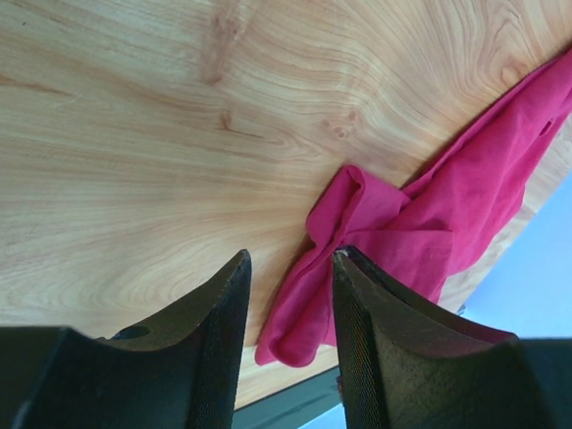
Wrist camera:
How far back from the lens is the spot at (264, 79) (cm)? Around 15.5 centimetres.
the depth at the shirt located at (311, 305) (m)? Around 0.265 metres.
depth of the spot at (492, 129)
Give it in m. Around 0.297 metres.
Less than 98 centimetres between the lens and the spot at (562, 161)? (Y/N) Y.
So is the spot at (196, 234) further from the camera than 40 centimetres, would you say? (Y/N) N.
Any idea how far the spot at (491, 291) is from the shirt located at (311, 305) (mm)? Around 720 millimetres.
